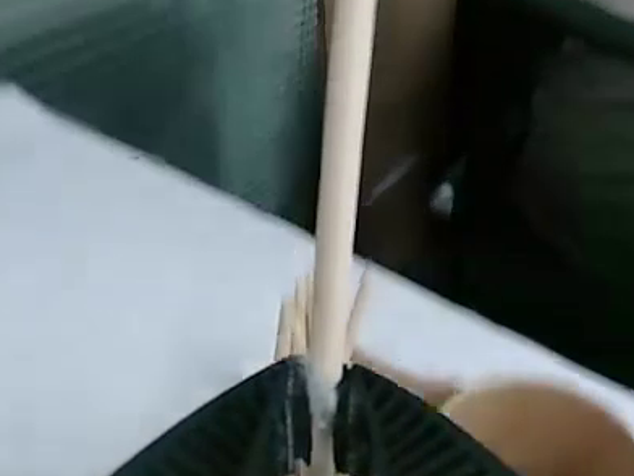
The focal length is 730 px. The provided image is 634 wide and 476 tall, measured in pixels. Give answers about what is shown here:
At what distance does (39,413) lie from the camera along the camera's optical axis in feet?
1.501

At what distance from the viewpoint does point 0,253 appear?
0.564m

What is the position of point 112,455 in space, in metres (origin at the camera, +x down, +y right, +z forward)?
(0.129, -0.121, 0.437)

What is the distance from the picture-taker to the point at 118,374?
482 millimetres

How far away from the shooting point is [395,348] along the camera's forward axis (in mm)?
507

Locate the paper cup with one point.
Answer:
(557, 465)

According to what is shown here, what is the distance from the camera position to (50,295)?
1.750 ft

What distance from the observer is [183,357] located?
0.496 m

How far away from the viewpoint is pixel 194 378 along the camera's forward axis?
1.585 feet

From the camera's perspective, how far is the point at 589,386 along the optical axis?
48.9cm

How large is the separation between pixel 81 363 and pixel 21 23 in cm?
50.2

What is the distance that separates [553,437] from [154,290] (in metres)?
0.334

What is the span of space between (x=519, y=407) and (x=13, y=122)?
569 millimetres

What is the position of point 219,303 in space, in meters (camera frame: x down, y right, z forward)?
(0.048, -0.071, 0.535)

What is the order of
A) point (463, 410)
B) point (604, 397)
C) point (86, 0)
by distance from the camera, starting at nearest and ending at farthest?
point (463, 410)
point (604, 397)
point (86, 0)

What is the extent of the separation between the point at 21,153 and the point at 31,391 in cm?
26.6

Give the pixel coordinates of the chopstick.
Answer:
(340, 128)

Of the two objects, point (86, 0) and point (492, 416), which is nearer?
point (492, 416)

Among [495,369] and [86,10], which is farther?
[86,10]
